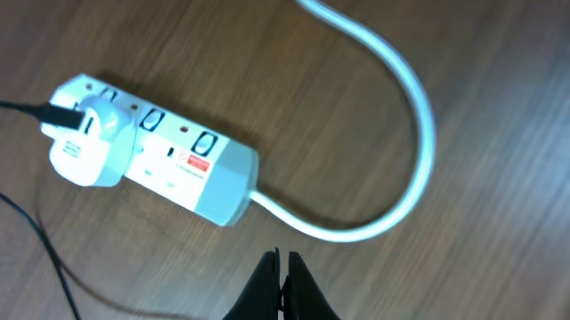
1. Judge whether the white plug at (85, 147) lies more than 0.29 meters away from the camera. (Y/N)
N
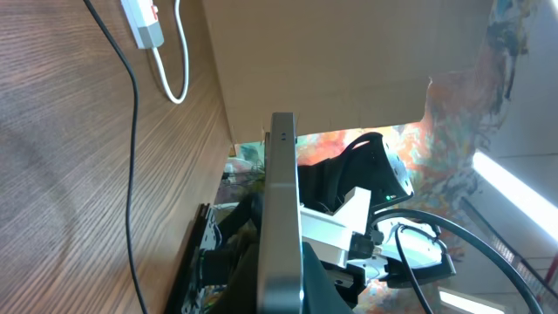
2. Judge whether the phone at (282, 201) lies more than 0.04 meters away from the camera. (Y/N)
Y
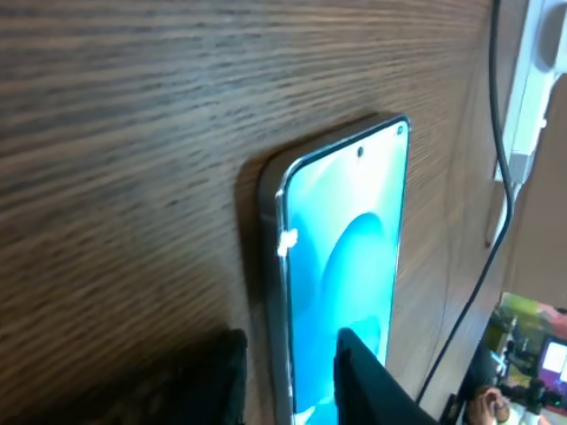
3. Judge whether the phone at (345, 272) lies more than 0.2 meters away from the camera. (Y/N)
N
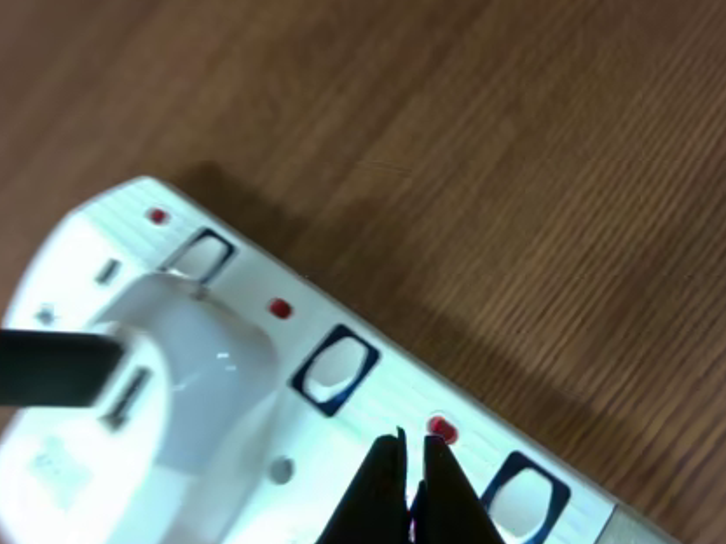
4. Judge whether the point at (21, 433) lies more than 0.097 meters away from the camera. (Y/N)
Y
